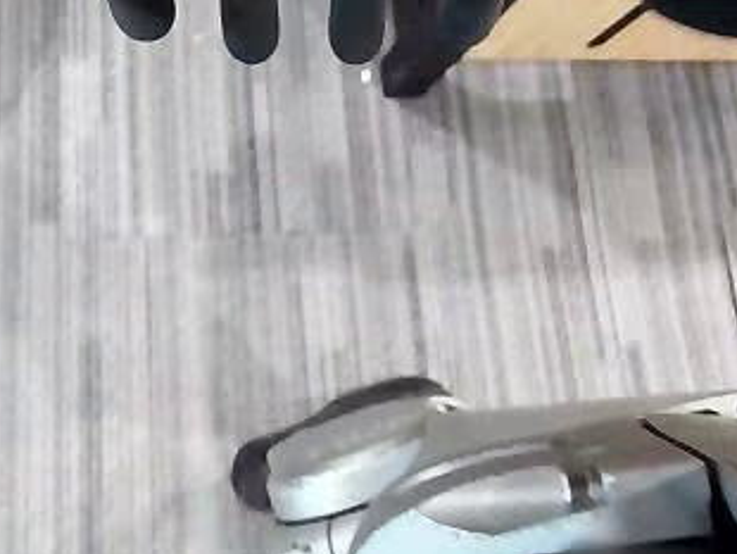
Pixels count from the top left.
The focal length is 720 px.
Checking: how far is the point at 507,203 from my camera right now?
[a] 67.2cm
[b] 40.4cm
[a]
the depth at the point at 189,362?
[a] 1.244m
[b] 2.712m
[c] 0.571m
[c]
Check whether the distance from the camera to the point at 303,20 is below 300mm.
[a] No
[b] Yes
[a]
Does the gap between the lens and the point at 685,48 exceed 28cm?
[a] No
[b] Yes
[b]
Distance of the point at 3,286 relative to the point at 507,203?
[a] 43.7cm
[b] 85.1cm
[a]
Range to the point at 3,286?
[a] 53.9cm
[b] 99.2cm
[a]
